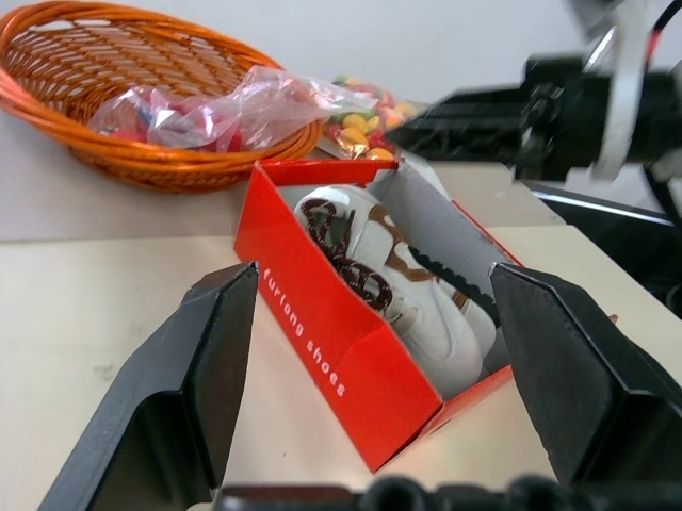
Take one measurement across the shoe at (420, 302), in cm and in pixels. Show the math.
True size ≈ 14.6 cm
Edge pixels: (324, 187), (479, 374)
Size in pixels = √((479 - 324)² + (374 - 187)²) = 243 px
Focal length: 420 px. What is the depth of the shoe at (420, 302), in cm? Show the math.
Distance = focal length · true size / size in pixels = 420 · 14.6 / 243 = 25.2 cm
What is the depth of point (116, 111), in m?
0.307
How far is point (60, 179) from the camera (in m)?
0.310
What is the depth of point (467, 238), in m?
0.311
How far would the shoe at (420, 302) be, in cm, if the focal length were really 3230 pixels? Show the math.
Distance = focal length · true size / size in pixels = 3230 · 14.6 / 243 = 194.1 cm
